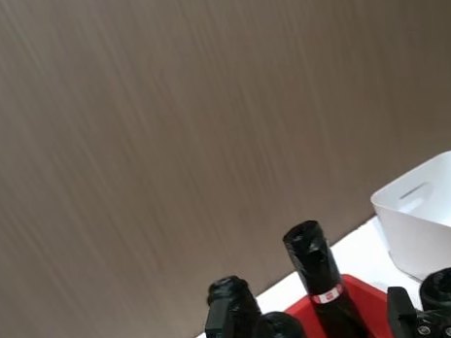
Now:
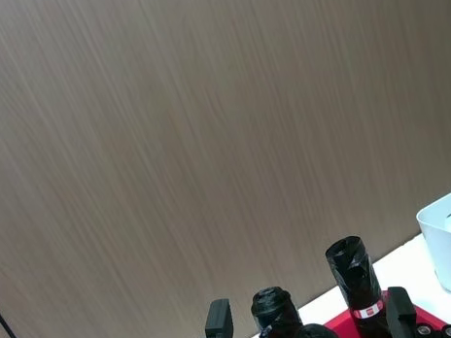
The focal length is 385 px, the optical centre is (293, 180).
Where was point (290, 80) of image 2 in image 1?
[241, 60]
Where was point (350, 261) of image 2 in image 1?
[308, 246]
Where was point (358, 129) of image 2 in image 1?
[312, 112]
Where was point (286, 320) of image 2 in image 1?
[244, 309]
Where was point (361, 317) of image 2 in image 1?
[320, 302]
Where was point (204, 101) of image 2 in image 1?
[149, 81]
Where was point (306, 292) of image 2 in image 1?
[262, 279]
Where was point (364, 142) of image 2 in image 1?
[318, 125]
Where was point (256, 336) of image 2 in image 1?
hidden
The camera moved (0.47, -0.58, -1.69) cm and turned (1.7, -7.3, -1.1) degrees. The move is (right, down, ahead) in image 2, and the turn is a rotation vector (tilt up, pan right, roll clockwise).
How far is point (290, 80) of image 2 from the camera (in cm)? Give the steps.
In image 1: (241, 60)
Lens distortion: small
With the camera's turn undone = (241, 60) rotated by (-1.7, 7.3, 1.1) degrees = (293, 73)
Shift in y = 73 - 80 = -7 px, too small to triangulate
Estimated depth: about 56.3 cm
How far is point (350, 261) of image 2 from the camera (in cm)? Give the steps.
In image 1: (308, 246)
Lens distortion: small
With the camera's turn undone = (308, 246) rotated by (-1.7, 7.3, 1.1) degrees = (356, 260)
Shift in x = 356 - 350 = 6 px, too small to triangulate
Estimated depth: about 39.7 cm
